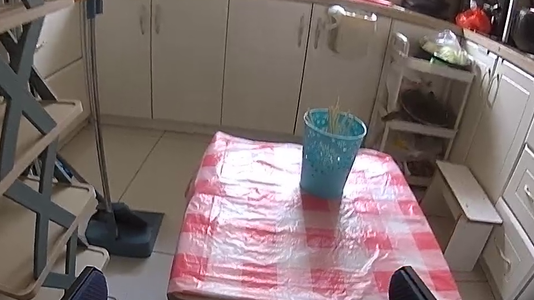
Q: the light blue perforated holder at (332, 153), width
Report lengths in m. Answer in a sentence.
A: The light blue perforated holder at (332, 153) is roughly 0.110 meters across.
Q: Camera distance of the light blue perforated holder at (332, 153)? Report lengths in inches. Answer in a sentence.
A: Relative to the camera, the light blue perforated holder at (332, 153) sits at a depth of 26.6 inches.
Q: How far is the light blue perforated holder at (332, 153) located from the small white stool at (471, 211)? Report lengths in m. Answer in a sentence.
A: distance from the light blue perforated holder at (332, 153) to the small white stool at (471, 211) is roughly 0.701 meters
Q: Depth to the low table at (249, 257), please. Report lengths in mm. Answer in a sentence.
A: Relative to the camera, the low table at (249, 257) sits at a depth of 572 millimeters.
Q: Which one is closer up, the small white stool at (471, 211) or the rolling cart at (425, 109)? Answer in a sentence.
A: When the small white stool at (471, 211) and the rolling cart at (425, 109) are compared by distance to the camera, the closer is the small white stool.
